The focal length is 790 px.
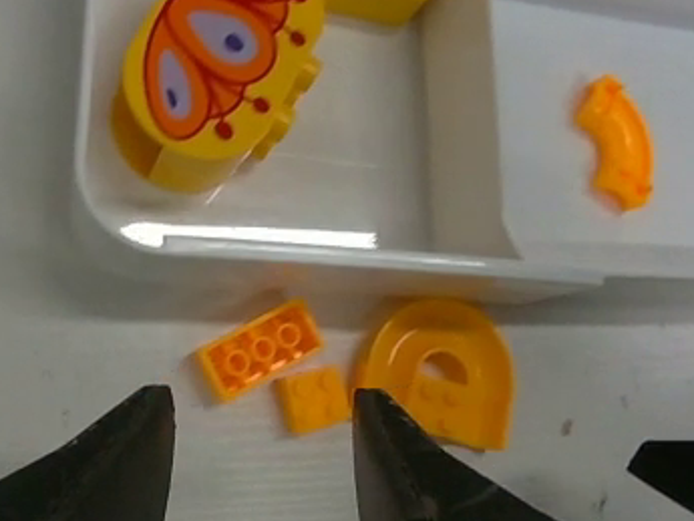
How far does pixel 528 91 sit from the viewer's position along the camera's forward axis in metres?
0.26

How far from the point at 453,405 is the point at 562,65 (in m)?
0.12

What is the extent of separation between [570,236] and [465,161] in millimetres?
56

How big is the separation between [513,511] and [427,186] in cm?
16.4

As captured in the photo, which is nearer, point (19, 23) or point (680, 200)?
point (19, 23)

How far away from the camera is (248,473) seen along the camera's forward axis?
0.21 m

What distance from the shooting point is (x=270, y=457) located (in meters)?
0.21

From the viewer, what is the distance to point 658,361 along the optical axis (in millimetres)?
267

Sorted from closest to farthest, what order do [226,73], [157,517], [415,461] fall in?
[415,461] → [157,517] → [226,73]

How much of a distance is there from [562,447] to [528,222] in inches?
2.82

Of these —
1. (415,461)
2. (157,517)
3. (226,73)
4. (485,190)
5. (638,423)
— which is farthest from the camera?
(638,423)

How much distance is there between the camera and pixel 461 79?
0.23 m

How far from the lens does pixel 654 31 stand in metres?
0.29

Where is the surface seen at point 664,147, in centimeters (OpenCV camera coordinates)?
(10.9, -3.8, 28.0)

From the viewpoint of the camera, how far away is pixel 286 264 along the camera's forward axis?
18.1 cm

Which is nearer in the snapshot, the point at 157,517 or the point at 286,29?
the point at 157,517

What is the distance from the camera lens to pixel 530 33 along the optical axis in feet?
0.87

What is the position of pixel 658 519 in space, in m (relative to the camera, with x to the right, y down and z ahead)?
(0.102, 0.085, 0.255)

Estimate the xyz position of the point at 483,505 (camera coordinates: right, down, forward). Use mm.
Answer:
(15, 28, 88)

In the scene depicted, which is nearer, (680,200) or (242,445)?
(242,445)

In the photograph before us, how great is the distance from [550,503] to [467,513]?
0.563 ft

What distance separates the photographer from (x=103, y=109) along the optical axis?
21.0 cm

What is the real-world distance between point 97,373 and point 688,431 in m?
0.19
